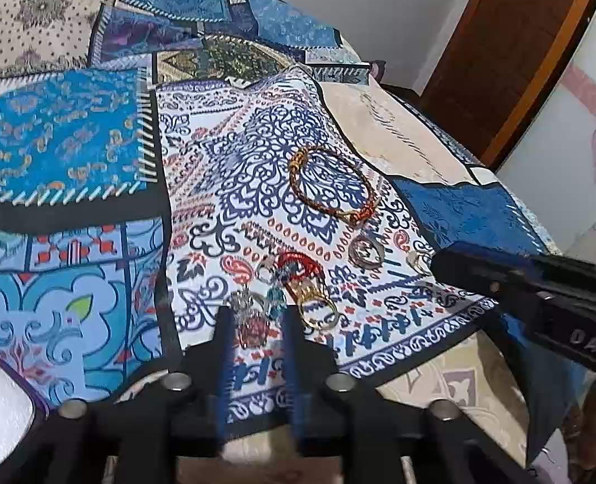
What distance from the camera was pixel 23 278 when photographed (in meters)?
0.15

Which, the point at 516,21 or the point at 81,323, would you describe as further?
the point at 516,21

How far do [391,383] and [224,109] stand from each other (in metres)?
0.27

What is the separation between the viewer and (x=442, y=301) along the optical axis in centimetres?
17.6

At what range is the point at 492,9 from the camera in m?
1.41

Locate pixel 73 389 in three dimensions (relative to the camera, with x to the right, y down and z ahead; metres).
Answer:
(-0.106, 0.074, 0.128)

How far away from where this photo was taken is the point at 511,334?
0.15 metres

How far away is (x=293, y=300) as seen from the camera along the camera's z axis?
6.47 inches

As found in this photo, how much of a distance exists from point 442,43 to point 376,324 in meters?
2.34

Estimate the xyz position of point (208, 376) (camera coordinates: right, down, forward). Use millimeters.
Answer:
(-23, 35, 82)

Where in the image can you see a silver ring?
(365, 250)

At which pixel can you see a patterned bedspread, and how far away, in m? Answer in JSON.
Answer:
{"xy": [49, 162], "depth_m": 0.207}

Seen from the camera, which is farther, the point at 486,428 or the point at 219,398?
the point at 486,428

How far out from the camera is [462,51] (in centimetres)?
170.3

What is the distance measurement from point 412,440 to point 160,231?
0.19 meters

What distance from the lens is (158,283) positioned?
15.5 cm

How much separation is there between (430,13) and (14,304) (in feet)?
7.61

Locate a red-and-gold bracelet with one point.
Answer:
(335,185)

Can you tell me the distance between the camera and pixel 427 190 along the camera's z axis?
279 mm

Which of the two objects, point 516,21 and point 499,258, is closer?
point 499,258
